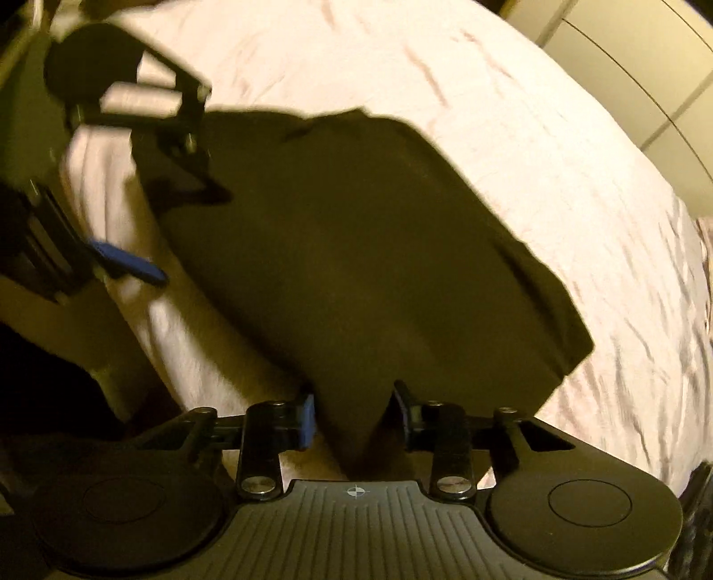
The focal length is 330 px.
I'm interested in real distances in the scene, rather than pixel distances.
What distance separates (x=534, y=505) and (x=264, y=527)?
4.6cm

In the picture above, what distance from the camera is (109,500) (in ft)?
0.131

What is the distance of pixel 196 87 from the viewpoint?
13.1 cm

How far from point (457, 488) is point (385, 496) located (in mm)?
14

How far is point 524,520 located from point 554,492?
0.010 metres

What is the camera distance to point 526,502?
0.045 meters

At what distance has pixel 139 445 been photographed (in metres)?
0.061

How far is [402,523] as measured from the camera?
46mm

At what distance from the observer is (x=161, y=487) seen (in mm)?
47

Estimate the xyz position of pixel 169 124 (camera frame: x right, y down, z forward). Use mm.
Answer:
(-93, -94, 132)

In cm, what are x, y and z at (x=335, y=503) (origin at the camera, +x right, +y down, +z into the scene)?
(-0.3, 3.5, 5.2)

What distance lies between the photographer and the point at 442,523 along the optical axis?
4.6 cm

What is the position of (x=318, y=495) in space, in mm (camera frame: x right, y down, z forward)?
(-6, 35, 54)

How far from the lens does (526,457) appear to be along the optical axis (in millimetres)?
59

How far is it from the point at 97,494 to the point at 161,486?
0.014 metres

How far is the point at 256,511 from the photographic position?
4.7 cm
